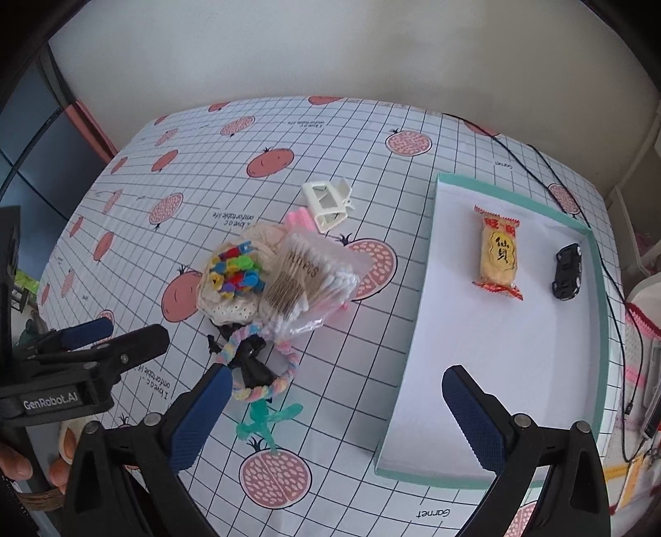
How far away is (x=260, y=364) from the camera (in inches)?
7.73

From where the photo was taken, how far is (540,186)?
257mm

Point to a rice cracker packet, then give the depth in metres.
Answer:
(498, 252), 0.196 metres

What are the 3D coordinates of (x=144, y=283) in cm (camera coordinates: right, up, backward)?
(-25.7, 1.2, -27.4)

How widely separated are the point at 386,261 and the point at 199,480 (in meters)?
0.295

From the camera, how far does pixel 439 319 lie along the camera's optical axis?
0.689 ft

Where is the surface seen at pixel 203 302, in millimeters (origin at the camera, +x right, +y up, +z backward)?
(-119, -9, -207)

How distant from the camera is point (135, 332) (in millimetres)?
107

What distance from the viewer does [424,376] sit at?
0.639 ft

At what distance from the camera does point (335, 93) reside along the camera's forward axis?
436 millimetres

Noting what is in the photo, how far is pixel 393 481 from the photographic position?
16.5cm

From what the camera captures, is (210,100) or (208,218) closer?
(208,218)

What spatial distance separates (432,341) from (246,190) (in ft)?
0.939

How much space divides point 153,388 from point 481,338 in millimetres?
344

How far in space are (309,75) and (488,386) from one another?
634 mm

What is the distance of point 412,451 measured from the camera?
173 millimetres

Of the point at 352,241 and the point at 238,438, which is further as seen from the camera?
the point at 352,241

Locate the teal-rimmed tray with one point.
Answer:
(597, 331)
